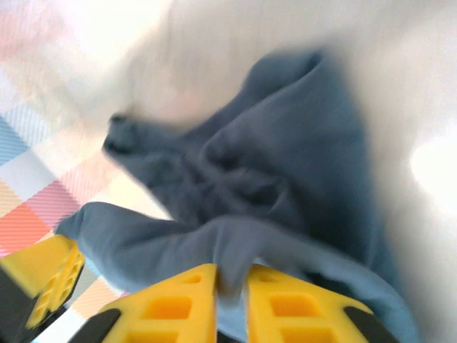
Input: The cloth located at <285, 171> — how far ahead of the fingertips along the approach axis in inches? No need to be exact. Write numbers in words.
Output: Two inches
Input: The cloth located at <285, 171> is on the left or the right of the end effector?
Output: Right
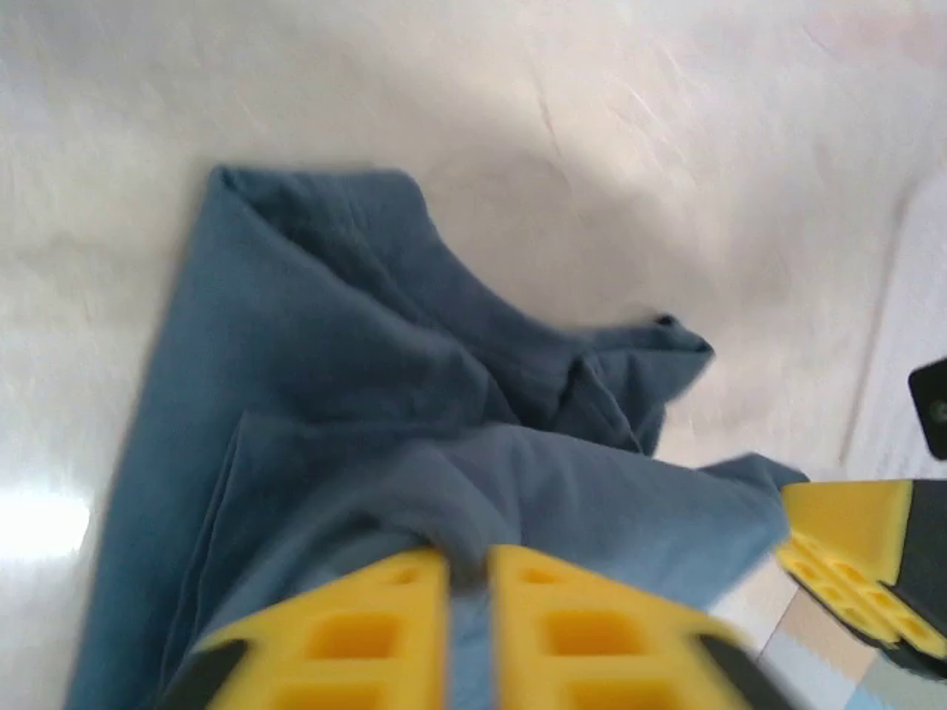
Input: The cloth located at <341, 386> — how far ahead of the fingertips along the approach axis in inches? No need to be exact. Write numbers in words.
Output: Three inches
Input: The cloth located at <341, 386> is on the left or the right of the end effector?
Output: Left
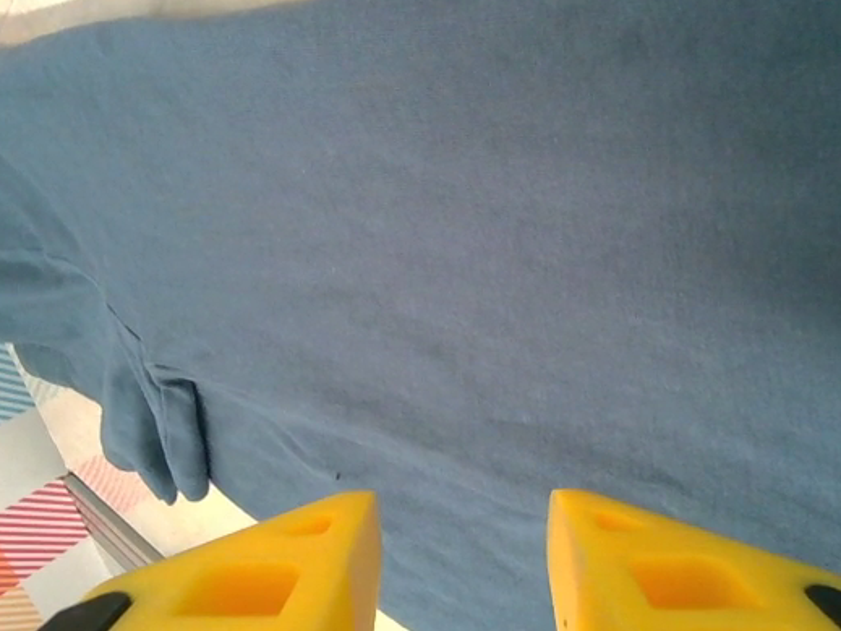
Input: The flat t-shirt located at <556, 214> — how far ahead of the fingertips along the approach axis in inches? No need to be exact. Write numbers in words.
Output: Two inches
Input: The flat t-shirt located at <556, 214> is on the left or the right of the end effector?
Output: Right
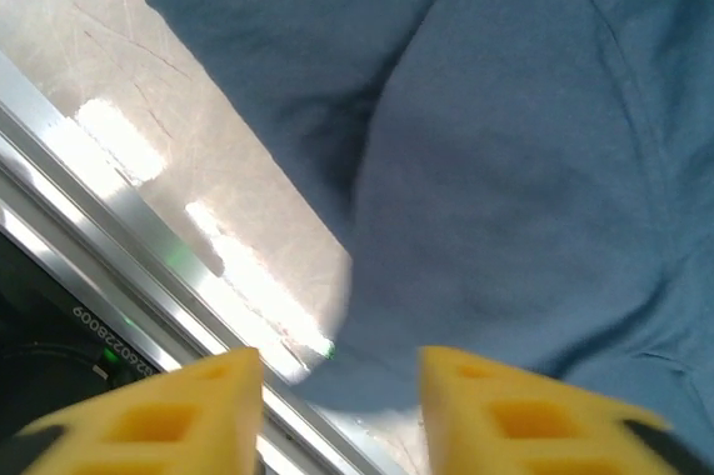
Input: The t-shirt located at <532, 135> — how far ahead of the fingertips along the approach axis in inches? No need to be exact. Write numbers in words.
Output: Five inches
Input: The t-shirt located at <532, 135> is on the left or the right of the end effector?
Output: Right
